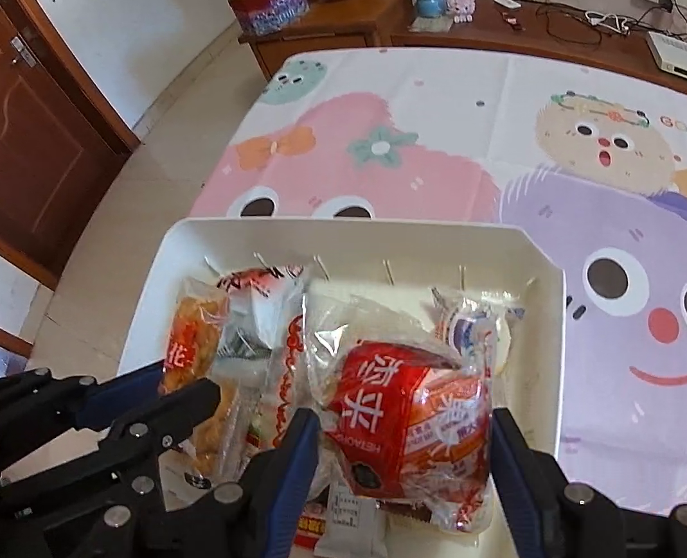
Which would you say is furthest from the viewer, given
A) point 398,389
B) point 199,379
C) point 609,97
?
point 609,97

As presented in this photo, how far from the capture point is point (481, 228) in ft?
0.794

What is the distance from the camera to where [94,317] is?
1.407 meters

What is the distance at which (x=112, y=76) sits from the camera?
1.654 m

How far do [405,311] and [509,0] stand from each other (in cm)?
141.2

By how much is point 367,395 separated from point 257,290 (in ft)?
0.664

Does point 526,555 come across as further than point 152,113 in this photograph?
No

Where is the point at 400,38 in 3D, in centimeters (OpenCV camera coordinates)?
(15.3, -78.7, 110.1)

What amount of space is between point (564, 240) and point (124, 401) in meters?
0.349

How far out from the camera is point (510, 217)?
1.108 feet

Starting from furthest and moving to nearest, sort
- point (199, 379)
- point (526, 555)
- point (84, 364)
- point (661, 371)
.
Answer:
point (84, 364), point (661, 371), point (199, 379), point (526, 555)

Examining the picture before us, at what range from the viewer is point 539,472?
7.8 cm

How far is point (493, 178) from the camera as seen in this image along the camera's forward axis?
36.3cm

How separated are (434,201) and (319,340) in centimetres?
27.4

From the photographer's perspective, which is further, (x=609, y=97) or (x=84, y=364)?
(x=84, y=364)

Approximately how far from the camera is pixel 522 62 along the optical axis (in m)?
0.444

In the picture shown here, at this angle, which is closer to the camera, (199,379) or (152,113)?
(199,379)

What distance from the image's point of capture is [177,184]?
160.6cm

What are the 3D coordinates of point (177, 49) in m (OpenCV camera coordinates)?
(-1.060, -1.402, 1.955)

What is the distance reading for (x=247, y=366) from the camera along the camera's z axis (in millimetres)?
291

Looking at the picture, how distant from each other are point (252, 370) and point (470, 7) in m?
1.325

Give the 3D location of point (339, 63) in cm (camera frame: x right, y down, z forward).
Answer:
(-1.7, -32.7, 53.6)

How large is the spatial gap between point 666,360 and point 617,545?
283mm
